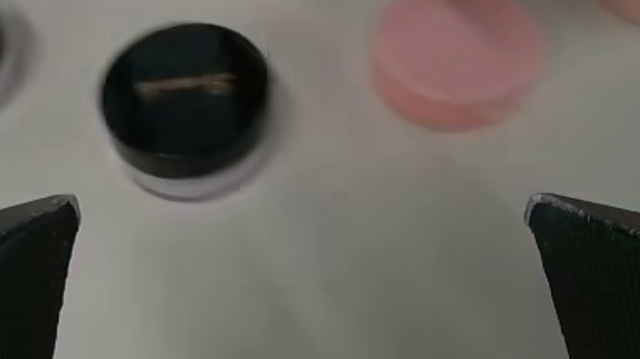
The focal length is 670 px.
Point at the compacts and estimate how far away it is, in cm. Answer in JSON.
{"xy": [187, 98], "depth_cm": 20.2}
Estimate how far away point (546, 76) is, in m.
0.226
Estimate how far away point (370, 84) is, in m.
0.229
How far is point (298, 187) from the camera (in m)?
0.210
